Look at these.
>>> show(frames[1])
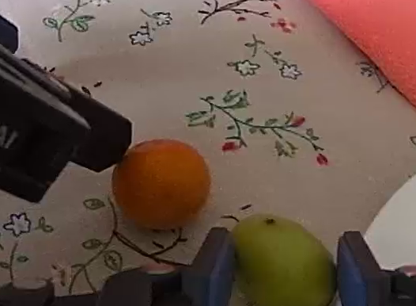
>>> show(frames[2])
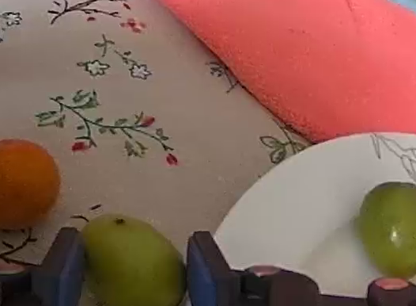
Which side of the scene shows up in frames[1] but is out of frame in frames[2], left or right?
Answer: left
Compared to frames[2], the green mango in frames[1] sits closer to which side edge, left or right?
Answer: right
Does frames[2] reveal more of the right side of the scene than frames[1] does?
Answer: yes
